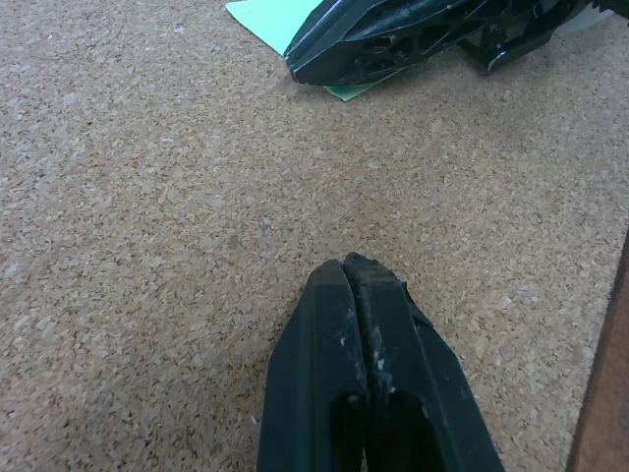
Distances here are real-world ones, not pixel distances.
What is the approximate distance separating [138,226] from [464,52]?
0.491ft

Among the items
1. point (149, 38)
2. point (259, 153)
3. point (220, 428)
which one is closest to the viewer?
point (220, 428)

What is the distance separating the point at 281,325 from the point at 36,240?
7.0 centimetres

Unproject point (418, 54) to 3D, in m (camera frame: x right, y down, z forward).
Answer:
(0.036, -0.064, 0.133)

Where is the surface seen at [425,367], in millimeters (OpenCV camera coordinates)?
(17, 20, 61)

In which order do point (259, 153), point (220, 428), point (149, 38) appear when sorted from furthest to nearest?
point (149, 38) > point (259, 153) > point (220, 428)

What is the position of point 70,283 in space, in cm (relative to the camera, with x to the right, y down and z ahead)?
(-6.2, 1.1, 9.8)

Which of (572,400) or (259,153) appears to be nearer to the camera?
(572,400)

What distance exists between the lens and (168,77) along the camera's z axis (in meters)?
0.141

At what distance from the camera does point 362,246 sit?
111 millimetres

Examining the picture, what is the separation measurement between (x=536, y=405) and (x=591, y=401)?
0.014 metres

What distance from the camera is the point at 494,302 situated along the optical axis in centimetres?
10.5

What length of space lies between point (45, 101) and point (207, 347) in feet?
0.344

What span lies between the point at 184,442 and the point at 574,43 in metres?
0.223

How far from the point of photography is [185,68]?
14.5 centimetres

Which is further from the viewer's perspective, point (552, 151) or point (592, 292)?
point (552, 151)

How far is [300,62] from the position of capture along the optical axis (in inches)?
5.08

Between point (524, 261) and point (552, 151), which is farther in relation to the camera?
point (552, 151)

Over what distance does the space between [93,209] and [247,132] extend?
53mm

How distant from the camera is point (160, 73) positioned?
5.60 inches

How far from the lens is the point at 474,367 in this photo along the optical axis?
9.5cm

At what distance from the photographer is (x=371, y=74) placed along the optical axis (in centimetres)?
13.6

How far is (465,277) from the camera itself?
0.108 meters
